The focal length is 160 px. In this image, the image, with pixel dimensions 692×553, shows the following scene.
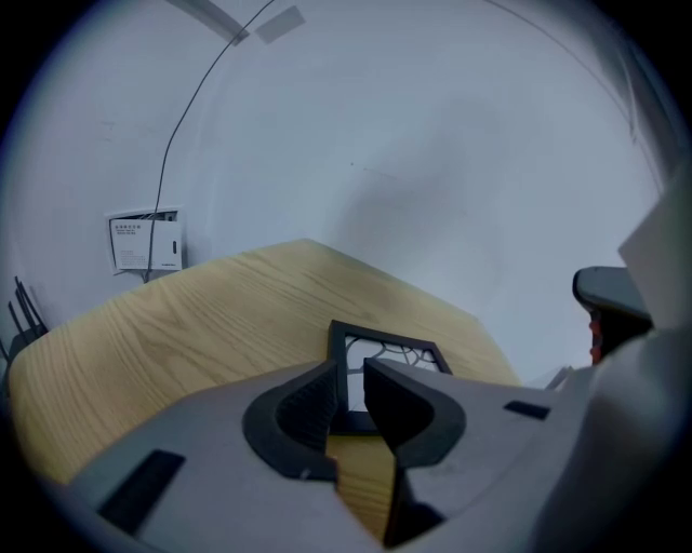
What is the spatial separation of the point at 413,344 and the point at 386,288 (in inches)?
6.76

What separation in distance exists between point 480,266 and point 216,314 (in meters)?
0.58

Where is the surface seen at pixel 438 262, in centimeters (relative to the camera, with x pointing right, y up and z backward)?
(25.4, 3.7, -42.3)

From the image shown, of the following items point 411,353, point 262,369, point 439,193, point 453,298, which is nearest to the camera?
point 262,369

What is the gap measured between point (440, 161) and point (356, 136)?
234 millimetres

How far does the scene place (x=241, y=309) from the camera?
0.528 feet

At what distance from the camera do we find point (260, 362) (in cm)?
12.0

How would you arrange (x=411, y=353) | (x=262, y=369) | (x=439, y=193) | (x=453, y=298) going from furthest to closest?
(x=453, y=298) > (x=439, y=193) > (x=411, y=353) > (x=262, y=369)

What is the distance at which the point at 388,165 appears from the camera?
373 mm

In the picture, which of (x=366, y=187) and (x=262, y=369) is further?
(x=366, y=187)

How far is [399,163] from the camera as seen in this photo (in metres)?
0.36

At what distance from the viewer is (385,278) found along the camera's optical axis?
0.42m

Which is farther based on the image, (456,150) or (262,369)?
(456,150)

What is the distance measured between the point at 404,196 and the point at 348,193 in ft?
0.50

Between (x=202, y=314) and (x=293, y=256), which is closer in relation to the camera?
(x=202, y=314)

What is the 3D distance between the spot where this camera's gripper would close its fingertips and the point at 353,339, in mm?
68

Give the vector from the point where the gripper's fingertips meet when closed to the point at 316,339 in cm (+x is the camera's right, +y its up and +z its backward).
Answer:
(-4.2, -1.6, -5.8)

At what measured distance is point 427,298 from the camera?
0.41m

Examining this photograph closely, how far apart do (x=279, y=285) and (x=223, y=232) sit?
22.60 inches

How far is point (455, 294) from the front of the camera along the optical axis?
0.44m

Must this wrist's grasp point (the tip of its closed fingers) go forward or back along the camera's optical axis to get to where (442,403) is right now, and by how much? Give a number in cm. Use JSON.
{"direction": "back", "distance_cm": 6.0}

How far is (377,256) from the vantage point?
460mm

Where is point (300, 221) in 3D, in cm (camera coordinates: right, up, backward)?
(-14.9, 16.8, -48.1)

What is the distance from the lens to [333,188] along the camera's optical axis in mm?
426

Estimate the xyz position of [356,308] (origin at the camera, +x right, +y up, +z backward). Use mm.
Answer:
(13, -51, -250)

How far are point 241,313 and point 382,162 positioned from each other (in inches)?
17.88

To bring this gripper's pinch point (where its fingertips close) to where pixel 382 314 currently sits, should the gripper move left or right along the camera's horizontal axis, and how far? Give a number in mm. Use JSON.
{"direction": "right", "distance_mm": 48}
